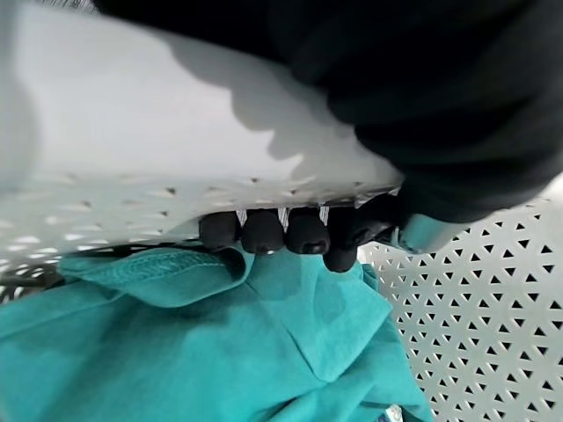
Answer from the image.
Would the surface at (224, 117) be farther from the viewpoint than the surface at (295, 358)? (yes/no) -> no
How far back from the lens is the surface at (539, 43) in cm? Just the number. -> 3.8
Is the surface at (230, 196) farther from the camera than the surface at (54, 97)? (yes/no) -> yes
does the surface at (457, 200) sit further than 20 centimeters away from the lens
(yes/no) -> no
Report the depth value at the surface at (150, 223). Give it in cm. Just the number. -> 8.6
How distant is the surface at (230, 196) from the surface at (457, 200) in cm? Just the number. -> 6.1
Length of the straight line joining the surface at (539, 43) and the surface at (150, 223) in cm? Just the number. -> 9.5
